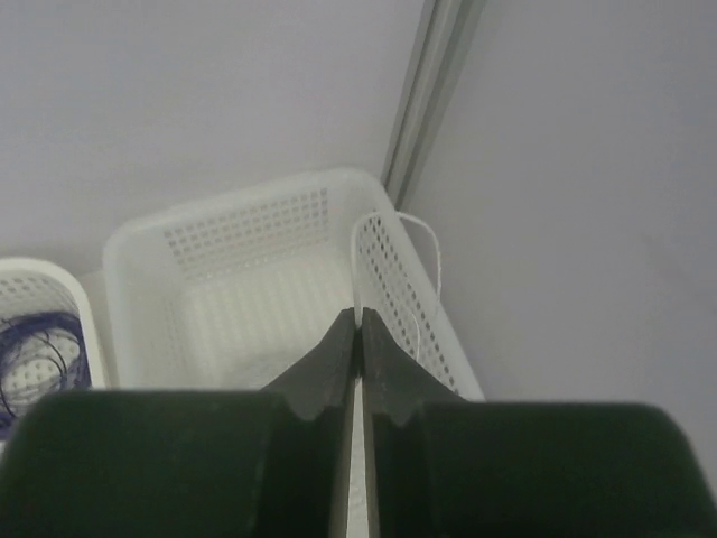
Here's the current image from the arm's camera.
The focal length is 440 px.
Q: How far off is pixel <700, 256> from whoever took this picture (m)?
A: About 0.208 m
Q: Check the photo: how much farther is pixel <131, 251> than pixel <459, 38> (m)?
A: About 0.063 m
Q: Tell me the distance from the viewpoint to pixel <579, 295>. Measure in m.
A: About 0.292 m
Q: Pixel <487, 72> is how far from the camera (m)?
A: About 0.319 m
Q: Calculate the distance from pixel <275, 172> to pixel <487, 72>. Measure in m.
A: About 0.217 m
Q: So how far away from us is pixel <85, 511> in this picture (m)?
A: About 0.030 m
